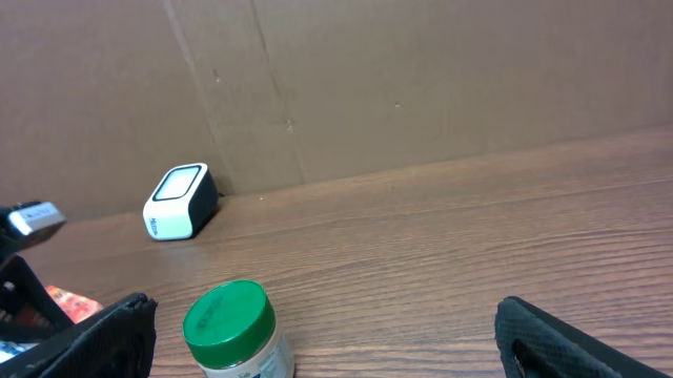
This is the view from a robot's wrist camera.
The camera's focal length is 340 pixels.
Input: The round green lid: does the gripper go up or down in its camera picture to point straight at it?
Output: down
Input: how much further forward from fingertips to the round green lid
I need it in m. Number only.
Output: 0.115
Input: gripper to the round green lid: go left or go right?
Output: left
